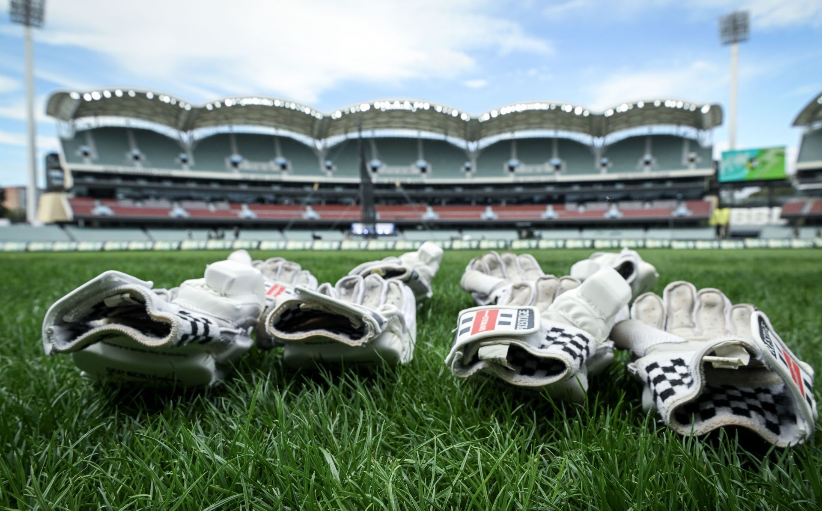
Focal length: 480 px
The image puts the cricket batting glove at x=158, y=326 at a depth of 412 millimeters.
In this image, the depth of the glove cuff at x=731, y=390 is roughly 402 millimeters.
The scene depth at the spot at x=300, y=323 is 422 millimeters.
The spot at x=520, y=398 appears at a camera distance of 411 millimeters.
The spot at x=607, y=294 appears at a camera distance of 412 millimeters.
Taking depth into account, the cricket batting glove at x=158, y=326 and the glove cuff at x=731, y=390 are 484 millimeters apart.
